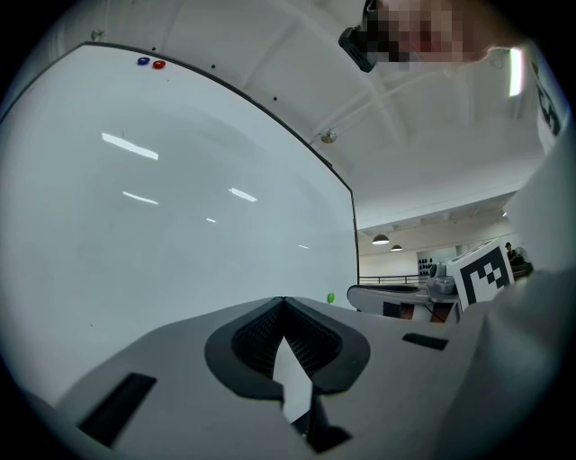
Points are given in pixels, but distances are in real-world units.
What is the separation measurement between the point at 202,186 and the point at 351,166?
3070 millimetres

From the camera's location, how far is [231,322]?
64mm

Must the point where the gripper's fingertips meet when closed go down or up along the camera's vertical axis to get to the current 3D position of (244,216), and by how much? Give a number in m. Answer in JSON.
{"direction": "up", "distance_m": 0.077}

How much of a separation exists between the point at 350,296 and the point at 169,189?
0.894 ft

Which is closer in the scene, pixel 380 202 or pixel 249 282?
pixel 249 282

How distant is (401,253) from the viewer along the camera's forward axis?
4439mm

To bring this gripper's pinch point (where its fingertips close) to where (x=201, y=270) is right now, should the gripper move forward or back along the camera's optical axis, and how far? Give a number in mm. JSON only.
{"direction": "forward", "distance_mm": 48}

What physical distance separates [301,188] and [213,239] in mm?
247

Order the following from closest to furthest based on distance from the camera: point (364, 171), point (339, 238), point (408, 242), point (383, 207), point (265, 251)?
point (265, 251)
point (339, 238)
point (383, 207)
point (364, 171)
point (408, 242)

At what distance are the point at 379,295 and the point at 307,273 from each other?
189mm

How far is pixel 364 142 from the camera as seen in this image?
2001mm

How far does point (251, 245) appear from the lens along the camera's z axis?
0.22 metres

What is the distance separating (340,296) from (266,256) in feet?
1.04

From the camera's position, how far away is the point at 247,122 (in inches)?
9.70

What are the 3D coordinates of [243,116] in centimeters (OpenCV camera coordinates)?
(-9.7, -25.2, 24.0)

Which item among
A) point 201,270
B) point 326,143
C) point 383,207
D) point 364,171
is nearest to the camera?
point 201,270

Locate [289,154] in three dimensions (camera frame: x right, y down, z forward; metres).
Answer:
(0.005, -0.196, 0.326)

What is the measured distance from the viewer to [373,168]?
239.8 cm

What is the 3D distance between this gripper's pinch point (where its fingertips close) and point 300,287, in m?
0.18

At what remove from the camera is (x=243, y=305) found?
0.08m

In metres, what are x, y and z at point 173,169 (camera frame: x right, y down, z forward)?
(-0.158, -0.085, 0.146)

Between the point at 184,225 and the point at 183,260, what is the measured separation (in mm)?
45

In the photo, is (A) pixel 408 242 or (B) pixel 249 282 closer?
(B) pixel 249 282

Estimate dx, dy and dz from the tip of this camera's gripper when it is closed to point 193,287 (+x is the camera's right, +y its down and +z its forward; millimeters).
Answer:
(-128, 21, 37)

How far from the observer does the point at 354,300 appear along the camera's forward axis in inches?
5.83

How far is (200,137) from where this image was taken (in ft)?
0.57

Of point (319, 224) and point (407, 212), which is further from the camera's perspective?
point (407, 212)
